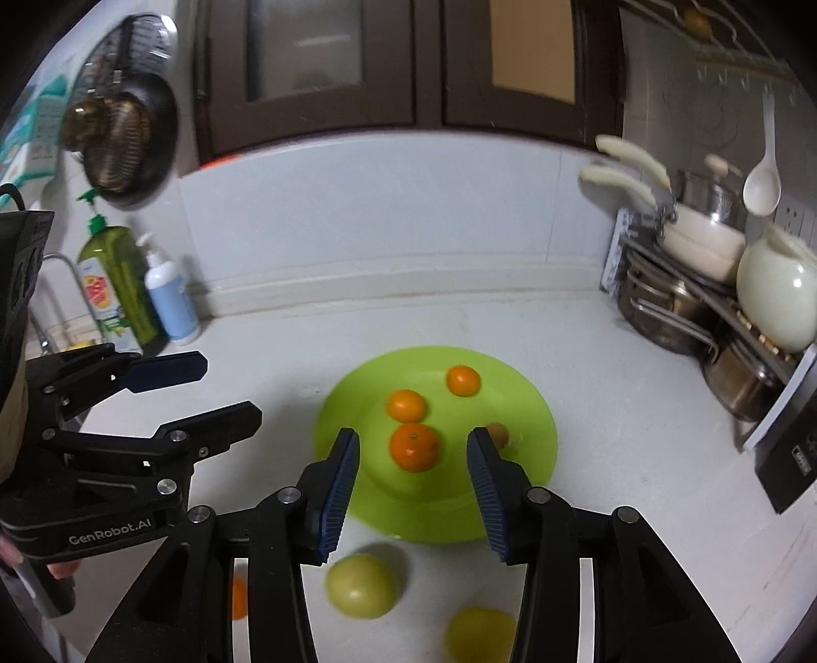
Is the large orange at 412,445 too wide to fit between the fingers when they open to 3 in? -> nope
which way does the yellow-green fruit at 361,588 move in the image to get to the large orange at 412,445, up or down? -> up
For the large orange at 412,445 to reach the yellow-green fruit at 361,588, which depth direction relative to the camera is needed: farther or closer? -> closer
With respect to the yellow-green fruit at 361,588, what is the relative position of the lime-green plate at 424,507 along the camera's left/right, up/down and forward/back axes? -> 1.5 in right; 0.8 in up; 3.0 in forward
